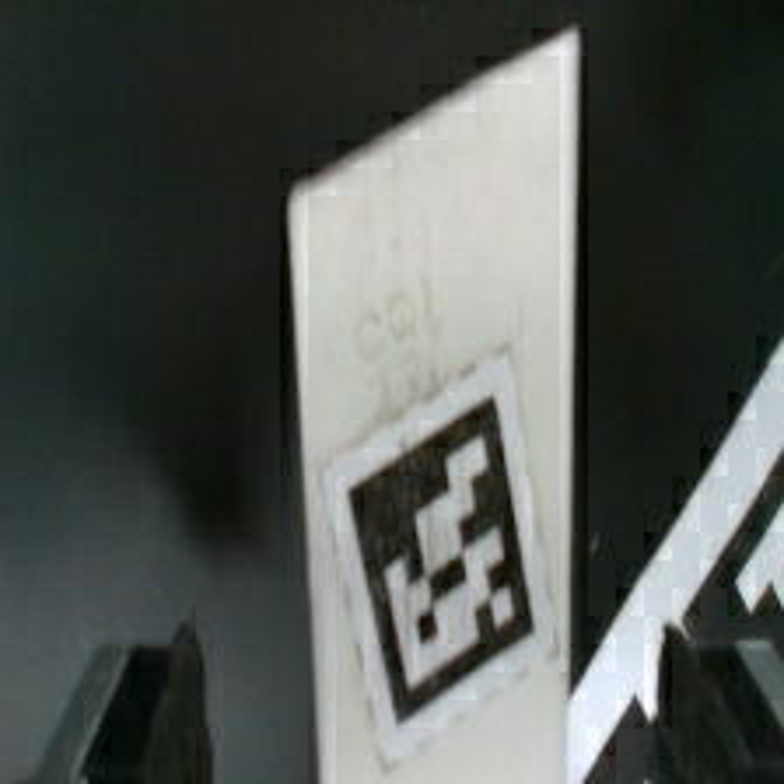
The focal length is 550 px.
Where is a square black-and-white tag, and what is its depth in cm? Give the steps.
Location: (435, 516)
Opposite edges: (347, 580), (536, 542)
Apparent size = sqrt((536 - 347)^2 + (580 - 542)^2) = 193 px
Real size: about 2.5 cm
Distance from the camera = focal length * real size / apparent size = 550 * 2.5 / 193 = 7.1 cm
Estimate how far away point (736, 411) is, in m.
0.12
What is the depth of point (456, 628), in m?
0.07
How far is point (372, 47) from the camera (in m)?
0.10
